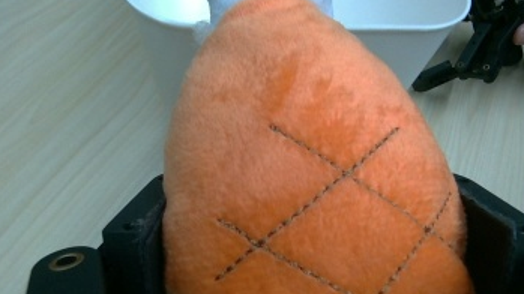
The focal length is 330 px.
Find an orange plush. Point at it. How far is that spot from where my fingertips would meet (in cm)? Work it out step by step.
Where the fingertips would meet: pixel (307, 189), depth ≈ 11.4 cm
Orange plush: pixel (316, 219), depth ≈ 6.4 cm
Forward = object depth - fingertip depth = 6.4 - 11.4 = -5.0 cm
Right of the fingertips ≈ -0.2 cm
Down from the fingertips ≈ 0.3 cm
Straight-line distance = sqrt(forward^2 + right^2 + down^2) = sqrt((-5.0)^2 + (-0.2)^2 + 0.3^2) = 5.0 cm
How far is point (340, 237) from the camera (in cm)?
6.4
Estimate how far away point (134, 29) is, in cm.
33.4
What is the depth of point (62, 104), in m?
0.29
